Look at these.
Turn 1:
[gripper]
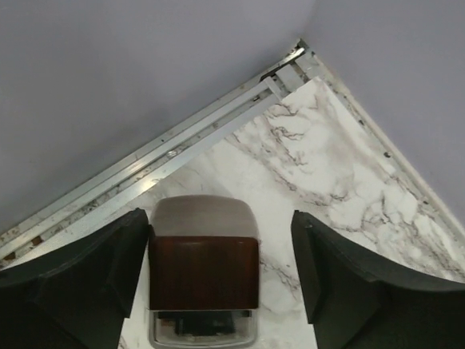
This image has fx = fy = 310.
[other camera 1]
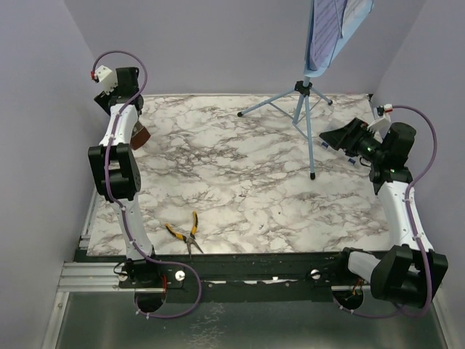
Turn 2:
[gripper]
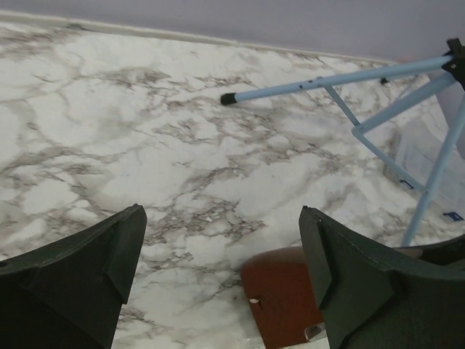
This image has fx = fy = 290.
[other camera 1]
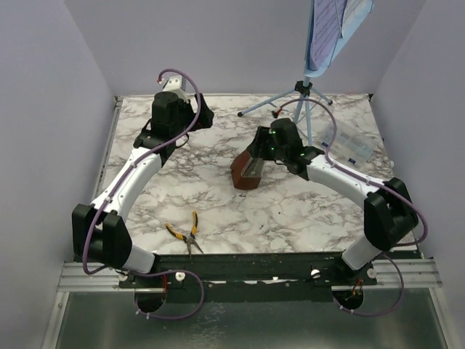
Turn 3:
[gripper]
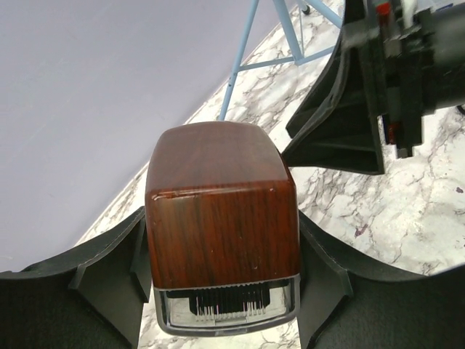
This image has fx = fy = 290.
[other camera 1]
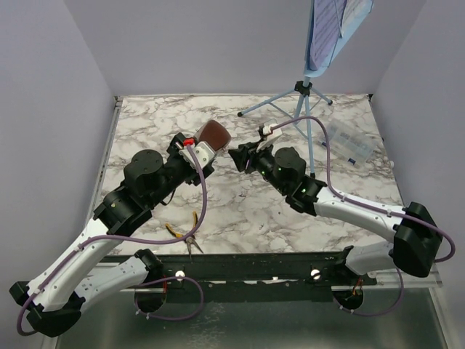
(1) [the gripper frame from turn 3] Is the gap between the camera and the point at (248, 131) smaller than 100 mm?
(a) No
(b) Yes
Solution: (a)
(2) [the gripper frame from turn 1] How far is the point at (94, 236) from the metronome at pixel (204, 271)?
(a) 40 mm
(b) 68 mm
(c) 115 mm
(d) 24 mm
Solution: (a)
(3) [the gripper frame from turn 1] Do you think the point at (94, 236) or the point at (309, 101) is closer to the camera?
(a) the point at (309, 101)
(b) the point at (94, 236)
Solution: (b)
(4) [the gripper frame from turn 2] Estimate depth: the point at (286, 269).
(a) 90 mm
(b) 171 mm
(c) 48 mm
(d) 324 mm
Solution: (d)
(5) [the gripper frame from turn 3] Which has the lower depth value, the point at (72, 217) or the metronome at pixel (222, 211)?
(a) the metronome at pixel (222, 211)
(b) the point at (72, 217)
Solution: (a)
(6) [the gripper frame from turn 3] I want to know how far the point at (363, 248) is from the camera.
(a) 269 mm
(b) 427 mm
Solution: (b)
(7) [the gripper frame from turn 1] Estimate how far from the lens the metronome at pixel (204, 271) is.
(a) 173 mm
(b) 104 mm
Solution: (b)
